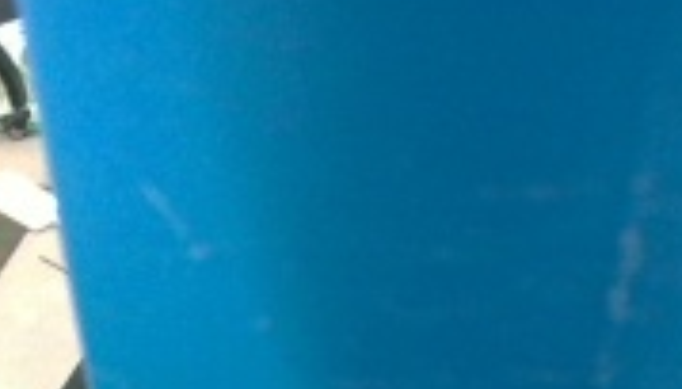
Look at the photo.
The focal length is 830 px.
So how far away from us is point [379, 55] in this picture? 37 mm
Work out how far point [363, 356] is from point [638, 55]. 20 mm
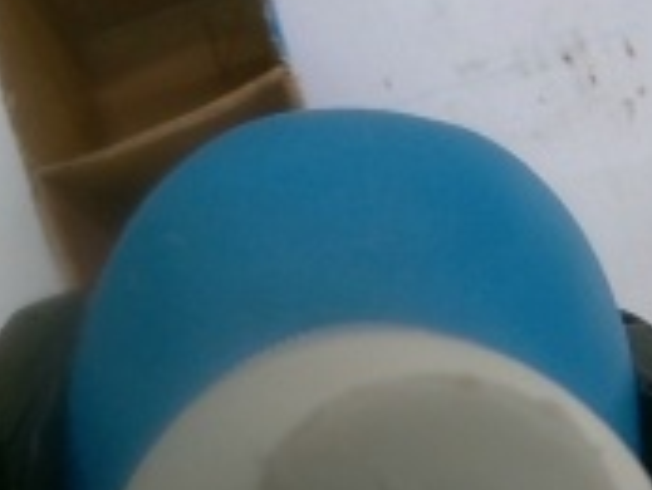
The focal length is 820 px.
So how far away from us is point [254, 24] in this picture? 445 mm
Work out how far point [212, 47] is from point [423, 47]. 113 mm
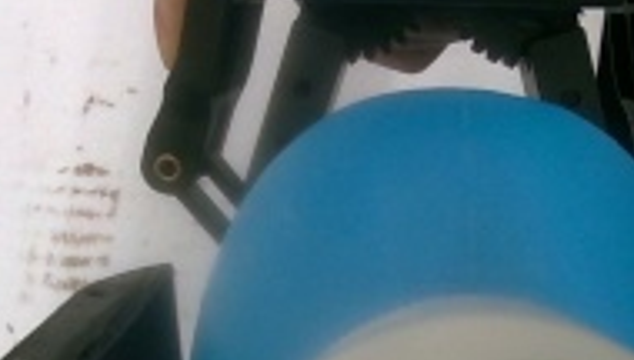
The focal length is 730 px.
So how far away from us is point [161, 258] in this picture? 359 mm
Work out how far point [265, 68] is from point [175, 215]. 85 mm
